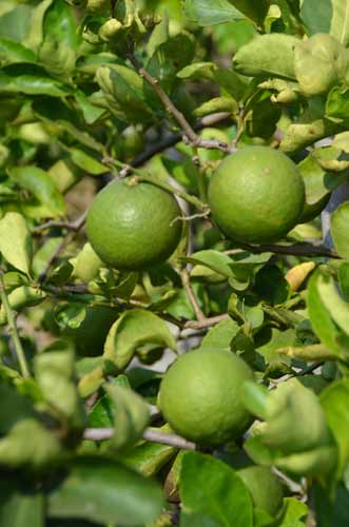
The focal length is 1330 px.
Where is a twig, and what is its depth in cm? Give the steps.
Position in the image: (147, 436)
Endpoints: (83, 432), (194, 443)
Span in the image = √((194 - 83)² + (443 - 432)²) = 112 px
True span ≈ 5.2 cm
Depth = focal length · true span / span in the image = 1330 · 5.2 / 112 = 61.8 cm
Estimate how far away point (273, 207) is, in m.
0.708
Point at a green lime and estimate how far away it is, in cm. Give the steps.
Position in the image: (256, 195)
Endpoints: (232, 238), (280, 152)
Span in the image = √((280 - 232)² + (238 - 152)²) = 98 px
True span ≈ 5.3 cm
Depth = focal length · true span / span in the image = 1330 · 5.3 / 98 = 71.9 cm
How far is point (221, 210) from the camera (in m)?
0.721
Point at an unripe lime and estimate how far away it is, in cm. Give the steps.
Position in the image: (134, 225)
Endpoints: (86, 226), (180, 225)
Span in the image = √((180 - 86)² + (226 - 225)²) = 94 px
True span ≈ 5.3 cm
Depth = focal length · true span / span in the image = 1330 · 5.3 / 94 = 75.0 cm
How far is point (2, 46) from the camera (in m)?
0.953
